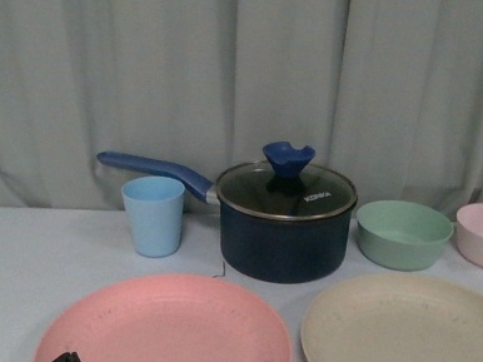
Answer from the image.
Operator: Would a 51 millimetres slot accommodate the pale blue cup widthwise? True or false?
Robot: false
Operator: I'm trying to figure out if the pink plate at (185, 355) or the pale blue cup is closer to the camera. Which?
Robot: the pink plate
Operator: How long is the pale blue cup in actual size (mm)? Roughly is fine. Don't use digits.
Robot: one hundred millimetres
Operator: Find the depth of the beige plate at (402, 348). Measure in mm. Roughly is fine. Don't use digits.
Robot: four hundred eighty millimetres
